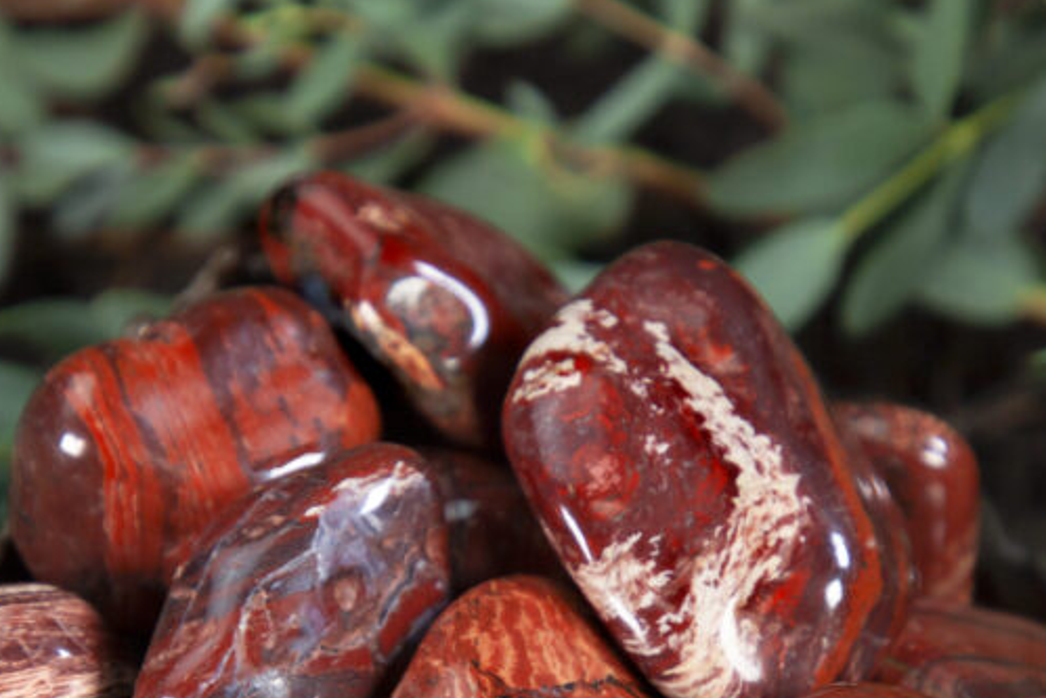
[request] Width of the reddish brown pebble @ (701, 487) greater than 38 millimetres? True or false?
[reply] false
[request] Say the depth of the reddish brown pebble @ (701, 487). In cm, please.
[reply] I'd estimate 15.4 centimetres.
